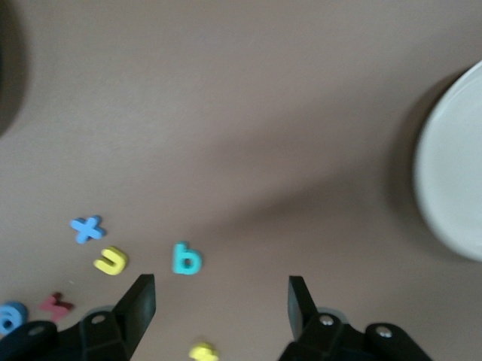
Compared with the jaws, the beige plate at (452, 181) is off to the right.
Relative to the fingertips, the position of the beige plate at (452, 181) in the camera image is higher.
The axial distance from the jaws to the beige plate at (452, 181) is 117 millimetres.
